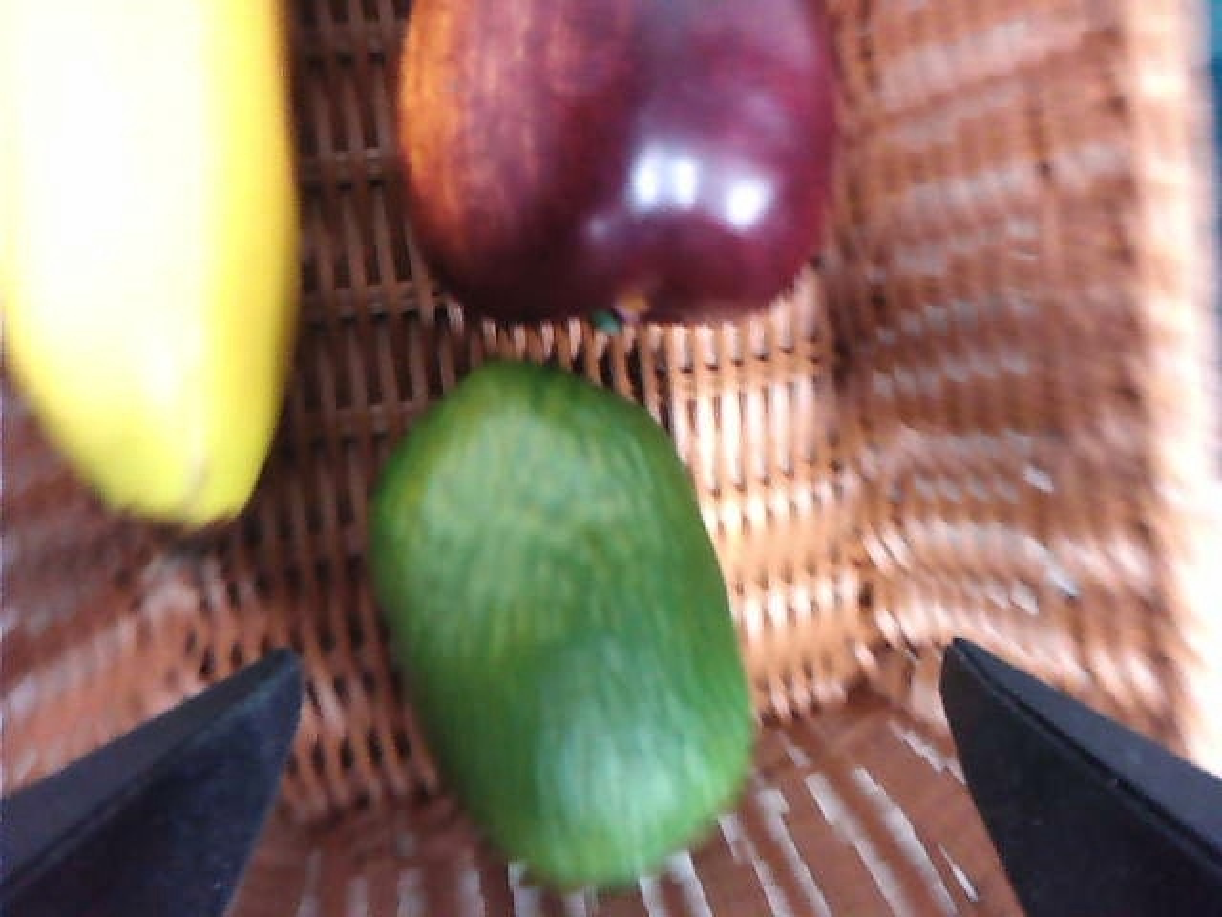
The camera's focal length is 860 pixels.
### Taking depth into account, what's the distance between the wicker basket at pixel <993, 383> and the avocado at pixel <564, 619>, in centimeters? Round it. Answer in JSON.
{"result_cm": 9}

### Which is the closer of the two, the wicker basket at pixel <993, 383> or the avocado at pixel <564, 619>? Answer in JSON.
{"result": "avocado"}

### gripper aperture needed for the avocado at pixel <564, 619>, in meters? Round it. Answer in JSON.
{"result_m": 0.05}

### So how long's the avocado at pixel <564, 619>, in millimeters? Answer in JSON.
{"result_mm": 77}

